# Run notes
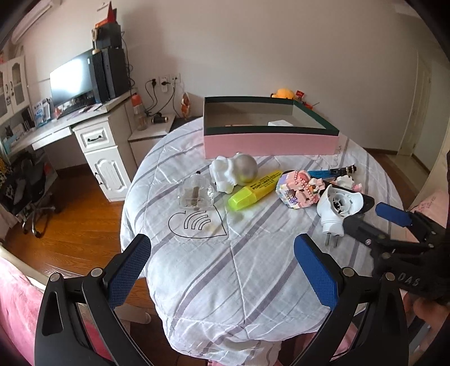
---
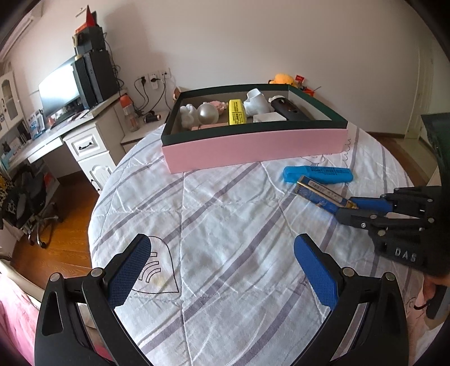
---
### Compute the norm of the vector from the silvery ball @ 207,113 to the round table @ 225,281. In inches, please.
That's roughly 10.6 inches.

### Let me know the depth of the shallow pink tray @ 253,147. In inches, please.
8.8 inches from the camera.

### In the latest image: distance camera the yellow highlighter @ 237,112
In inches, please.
About 10.0 inches from the camera.

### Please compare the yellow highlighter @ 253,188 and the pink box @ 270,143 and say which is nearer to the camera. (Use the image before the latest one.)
The yellow highlighter is nearer the lens.

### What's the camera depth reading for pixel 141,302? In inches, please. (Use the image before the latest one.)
Approximately 26.6 inches.

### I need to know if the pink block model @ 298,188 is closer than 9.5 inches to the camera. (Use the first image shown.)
yes

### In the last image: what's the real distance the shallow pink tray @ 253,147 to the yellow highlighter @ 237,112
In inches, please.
Around 2.9 inches, point to point.

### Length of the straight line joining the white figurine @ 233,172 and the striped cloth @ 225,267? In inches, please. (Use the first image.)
They're about 4.6 inches apart.

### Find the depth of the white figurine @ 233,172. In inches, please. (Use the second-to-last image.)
About 8.6 inches from the camera.

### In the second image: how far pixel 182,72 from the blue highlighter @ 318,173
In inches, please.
Estimated: 49.3 inches.

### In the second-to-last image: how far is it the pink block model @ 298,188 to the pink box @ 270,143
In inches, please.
Roughly 5.1 inches.

